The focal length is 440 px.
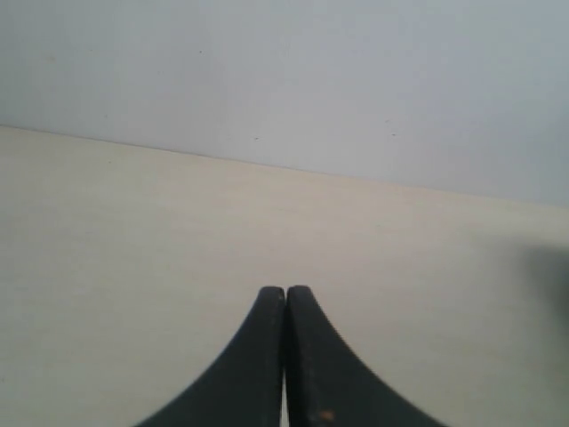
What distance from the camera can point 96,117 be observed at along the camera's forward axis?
0.689 m

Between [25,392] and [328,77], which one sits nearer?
[25,392]

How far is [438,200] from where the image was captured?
630 mm

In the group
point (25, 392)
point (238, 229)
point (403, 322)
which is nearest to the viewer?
point (25, 392)

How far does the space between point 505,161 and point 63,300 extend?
59.0cm

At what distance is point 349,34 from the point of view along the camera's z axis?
0.593 m

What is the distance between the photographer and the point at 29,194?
51.9 cm

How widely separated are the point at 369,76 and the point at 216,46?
22.0 cm

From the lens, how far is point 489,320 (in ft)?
1.294

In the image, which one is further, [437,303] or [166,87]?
[166,87]

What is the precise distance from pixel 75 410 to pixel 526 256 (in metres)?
0.472

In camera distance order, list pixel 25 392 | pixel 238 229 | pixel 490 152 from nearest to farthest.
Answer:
1. pixel 25 392
2. pixel 238 229
3. pixel 490 152

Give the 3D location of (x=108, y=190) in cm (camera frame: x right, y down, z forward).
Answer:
(-21.7, -0.6, 54.7)

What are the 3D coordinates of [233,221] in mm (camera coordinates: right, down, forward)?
(-58, 29, 512)

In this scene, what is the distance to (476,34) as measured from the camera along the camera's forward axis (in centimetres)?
57.3

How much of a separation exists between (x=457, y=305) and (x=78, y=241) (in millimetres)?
373

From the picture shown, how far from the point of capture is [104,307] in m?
0.363

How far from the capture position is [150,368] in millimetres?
314

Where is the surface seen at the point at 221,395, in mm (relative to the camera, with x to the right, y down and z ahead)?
(-9, 31, 68)

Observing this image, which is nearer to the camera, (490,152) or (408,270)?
(408,270)

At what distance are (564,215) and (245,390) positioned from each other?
2.260 ft

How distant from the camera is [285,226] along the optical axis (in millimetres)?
514

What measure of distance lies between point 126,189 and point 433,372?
407mm
